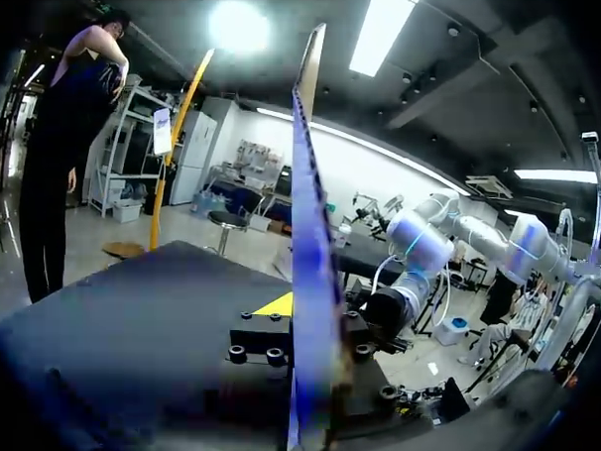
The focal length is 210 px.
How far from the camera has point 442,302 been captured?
3172 millimetres

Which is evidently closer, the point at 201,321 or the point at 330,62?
the point at 201,321

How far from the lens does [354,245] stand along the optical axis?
5.682 ft

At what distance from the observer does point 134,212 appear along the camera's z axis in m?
2.191

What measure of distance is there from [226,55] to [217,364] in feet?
14.433

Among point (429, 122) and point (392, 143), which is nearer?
point (429, 122)

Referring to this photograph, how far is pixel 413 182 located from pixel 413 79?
2920mm

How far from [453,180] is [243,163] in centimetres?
555.9

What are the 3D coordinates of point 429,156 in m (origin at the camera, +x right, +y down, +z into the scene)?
(3.319, -1.748, 4.414)

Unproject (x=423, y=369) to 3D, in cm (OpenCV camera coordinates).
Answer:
(110.7, 131.3, 131.0)

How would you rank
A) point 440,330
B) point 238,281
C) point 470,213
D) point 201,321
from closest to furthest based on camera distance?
point 201,321 < point 238,281 < point 440,330 < point 470,213

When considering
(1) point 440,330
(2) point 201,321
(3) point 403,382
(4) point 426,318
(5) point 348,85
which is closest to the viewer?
(2) point 201,321

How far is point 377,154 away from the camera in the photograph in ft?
15.499

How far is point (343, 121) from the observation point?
4.357 meters

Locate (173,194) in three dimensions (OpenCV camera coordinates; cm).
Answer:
(-240.3, -56.1, 340.2)

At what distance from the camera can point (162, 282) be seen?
442 millimetres

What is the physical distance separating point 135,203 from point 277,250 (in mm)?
2317

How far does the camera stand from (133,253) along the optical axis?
1578mm

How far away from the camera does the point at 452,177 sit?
448.6 cm

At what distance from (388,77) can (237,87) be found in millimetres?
3562

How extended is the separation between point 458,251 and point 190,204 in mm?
6124

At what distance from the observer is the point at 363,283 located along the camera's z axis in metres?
2.132

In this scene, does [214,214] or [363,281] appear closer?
[214,214]
